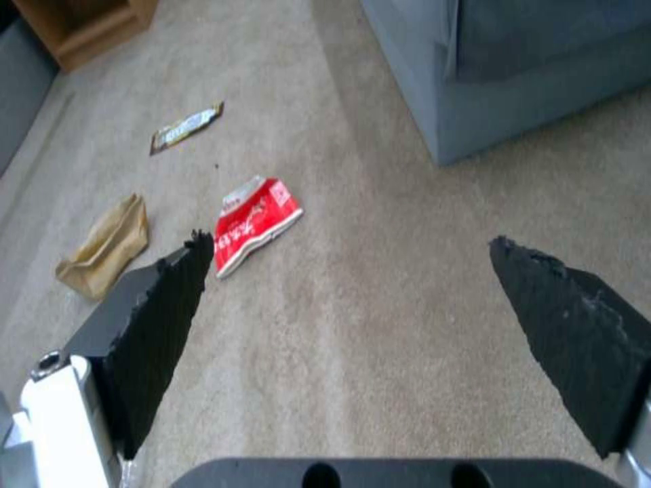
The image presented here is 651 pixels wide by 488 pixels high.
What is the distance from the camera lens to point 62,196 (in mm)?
901

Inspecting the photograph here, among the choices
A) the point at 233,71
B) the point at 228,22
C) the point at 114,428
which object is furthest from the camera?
the point at 228,22

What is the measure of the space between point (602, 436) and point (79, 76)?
1.784m

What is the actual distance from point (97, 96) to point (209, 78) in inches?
20.68

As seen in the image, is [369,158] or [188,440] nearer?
[188,440]

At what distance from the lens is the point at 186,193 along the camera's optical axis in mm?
732

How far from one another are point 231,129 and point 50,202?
557 mm

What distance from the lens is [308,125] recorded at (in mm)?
715

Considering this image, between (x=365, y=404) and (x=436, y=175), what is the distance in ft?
0.992

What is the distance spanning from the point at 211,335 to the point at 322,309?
0.185 meters

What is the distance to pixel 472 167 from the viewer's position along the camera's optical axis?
1.731 ft

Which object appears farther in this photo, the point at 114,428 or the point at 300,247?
the point at 300,247

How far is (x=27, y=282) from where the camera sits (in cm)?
75.0

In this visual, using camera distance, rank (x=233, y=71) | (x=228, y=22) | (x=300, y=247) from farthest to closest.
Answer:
(x=228, y=22) > (x=233, y=71) > (x=300, y=247)

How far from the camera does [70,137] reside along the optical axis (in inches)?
42.47

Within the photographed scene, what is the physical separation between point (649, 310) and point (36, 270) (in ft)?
3.634

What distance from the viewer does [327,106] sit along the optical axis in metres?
0.727

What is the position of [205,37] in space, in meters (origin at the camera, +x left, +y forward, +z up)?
(0.421, 1.142, 0.539)

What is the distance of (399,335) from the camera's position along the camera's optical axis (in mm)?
432

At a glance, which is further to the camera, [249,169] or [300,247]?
[249,169]

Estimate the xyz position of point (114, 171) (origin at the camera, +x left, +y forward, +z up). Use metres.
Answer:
(0.571, 0.880, 0.145)

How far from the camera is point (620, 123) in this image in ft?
1.588

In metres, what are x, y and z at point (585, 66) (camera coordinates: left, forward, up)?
(-0.360, 0.455, 0.185)
